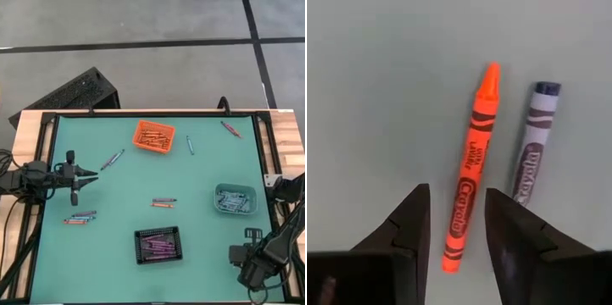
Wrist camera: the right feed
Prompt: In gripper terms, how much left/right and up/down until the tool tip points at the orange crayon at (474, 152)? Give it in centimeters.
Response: right 0.5cm and up 1.9cm

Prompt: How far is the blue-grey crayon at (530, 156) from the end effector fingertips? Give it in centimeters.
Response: ~3.2cm

